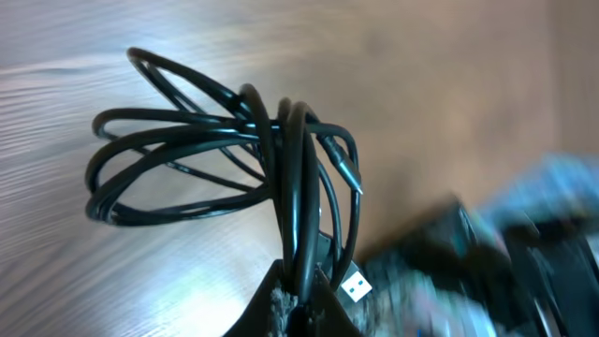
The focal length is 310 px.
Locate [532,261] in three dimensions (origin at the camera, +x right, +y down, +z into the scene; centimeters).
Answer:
(18.4, 7.4, 23.9)

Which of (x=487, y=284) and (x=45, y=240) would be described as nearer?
(x=45, y=240)

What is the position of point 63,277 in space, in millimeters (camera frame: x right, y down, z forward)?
(-236, 108, 299)

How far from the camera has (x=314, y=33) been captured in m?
0.402

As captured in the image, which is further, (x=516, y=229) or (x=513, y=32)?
(x=513, y=32)

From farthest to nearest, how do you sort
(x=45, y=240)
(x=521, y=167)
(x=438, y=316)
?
(x=521, y=167)
(x=438, y=316)
(x=45, y=240)

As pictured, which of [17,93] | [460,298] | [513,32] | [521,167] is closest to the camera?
[17,93]

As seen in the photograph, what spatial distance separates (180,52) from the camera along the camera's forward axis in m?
0.328

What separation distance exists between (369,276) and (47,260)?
40.4 centimetres

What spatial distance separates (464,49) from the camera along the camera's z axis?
1.799 feet

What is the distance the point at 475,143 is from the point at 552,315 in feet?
1.384

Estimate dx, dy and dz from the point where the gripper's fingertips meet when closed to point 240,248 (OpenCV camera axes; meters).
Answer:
(-0.076, 0.067, 0.290)

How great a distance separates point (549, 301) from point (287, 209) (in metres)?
0.272

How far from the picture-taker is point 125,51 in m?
0.303

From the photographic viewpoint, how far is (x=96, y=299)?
1.035 feet

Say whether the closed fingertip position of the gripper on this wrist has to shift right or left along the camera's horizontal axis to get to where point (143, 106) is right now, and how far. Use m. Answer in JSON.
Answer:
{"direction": "left", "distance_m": 0.164}

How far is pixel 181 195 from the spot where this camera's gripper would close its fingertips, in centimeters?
28.3

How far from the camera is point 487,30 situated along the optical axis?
573mm

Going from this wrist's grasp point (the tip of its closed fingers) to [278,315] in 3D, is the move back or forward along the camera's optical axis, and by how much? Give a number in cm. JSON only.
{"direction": "back", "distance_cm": 3.2}

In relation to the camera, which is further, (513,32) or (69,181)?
(513,32)

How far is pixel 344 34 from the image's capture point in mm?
424

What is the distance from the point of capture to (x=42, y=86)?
27.6cm

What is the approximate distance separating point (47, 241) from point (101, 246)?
45 millimetres

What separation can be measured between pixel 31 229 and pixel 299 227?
32.8cm

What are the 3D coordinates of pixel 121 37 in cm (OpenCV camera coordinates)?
(-17.9, -13.1, 30.1)

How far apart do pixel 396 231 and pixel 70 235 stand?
1.476 ft

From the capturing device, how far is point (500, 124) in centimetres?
62.9
